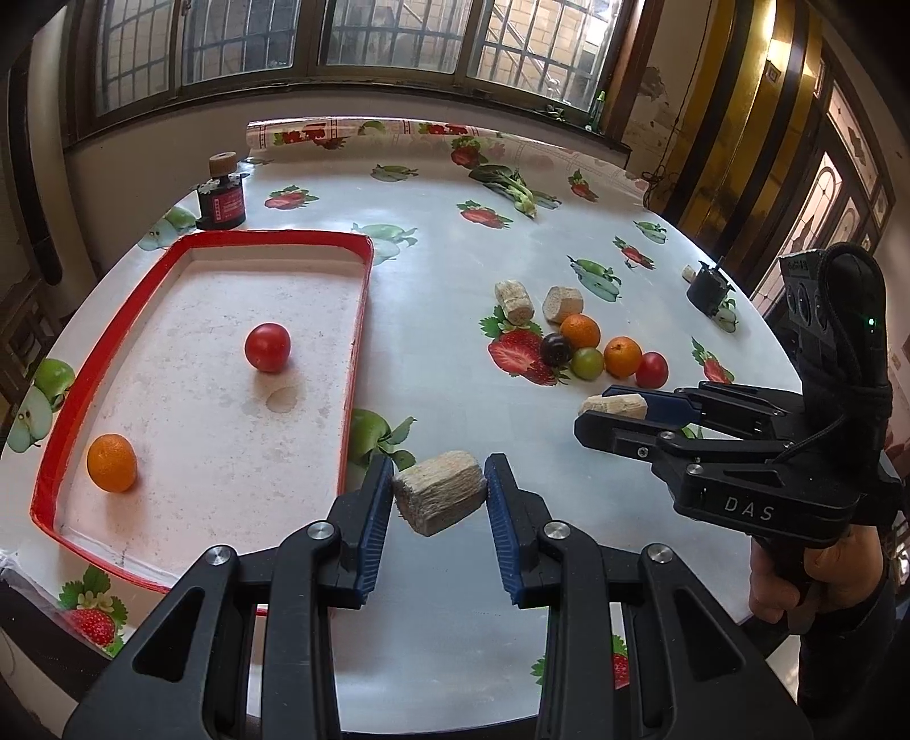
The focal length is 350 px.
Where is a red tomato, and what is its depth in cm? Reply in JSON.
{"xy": [267, 347], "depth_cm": 20.5}
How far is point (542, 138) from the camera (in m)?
1.16
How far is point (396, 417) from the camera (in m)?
0.22
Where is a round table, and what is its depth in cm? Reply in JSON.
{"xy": [431, 239], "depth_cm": 37.5}
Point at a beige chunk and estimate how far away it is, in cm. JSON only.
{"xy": [439, 492], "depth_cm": 11.1}
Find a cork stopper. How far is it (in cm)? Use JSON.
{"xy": [223, 164], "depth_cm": 28.5}
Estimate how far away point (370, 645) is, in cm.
12.9
